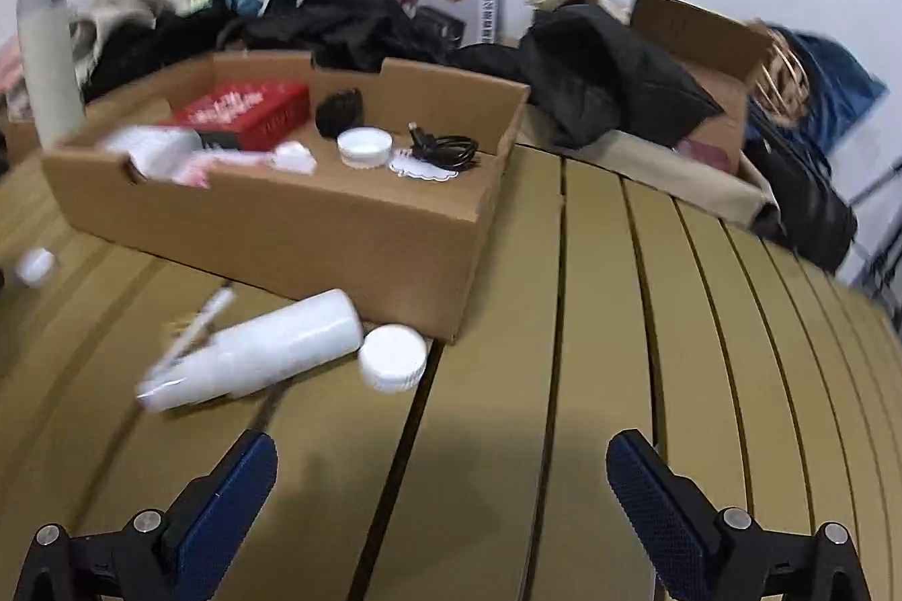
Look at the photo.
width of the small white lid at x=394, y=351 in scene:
1 inch
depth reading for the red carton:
10 inches
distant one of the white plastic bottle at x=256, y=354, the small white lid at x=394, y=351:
the small white lid
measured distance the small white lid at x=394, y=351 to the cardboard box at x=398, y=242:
2 inches
